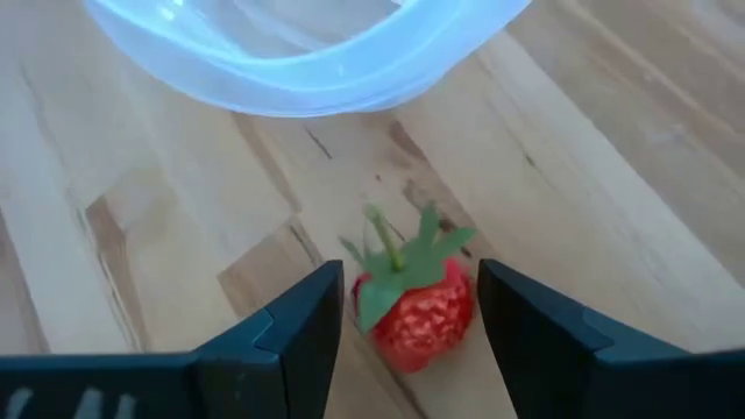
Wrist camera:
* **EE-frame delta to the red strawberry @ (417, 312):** left: 0.0in, down: 0.3in, back: 0.3in
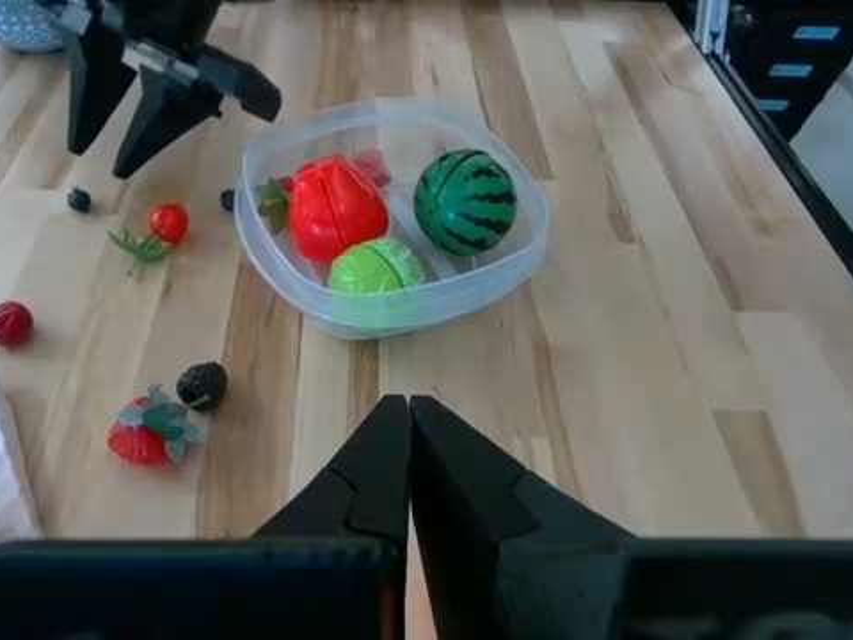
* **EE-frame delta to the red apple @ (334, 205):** left: 1.1in, up: 0.3in, forward: 9.2in
